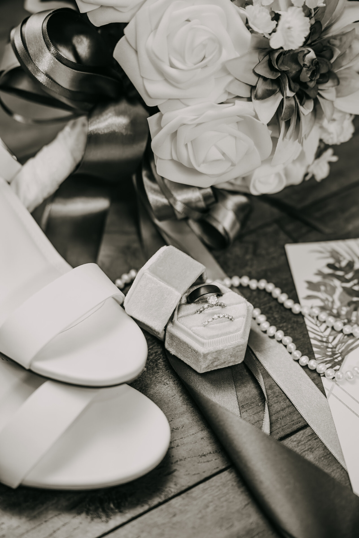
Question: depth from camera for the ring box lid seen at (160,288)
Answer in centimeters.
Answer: 37.2 centimeters

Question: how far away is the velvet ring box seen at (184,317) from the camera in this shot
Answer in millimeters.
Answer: 379 millimeters

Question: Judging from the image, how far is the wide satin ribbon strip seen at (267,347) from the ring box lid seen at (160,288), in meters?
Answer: 0.090 meters

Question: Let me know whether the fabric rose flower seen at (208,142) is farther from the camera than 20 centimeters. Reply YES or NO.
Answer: YES

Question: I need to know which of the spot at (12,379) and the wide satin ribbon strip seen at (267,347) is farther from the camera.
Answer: the wide satin ribbon strip seen at (267,347)

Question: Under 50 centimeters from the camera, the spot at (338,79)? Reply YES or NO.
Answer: YES

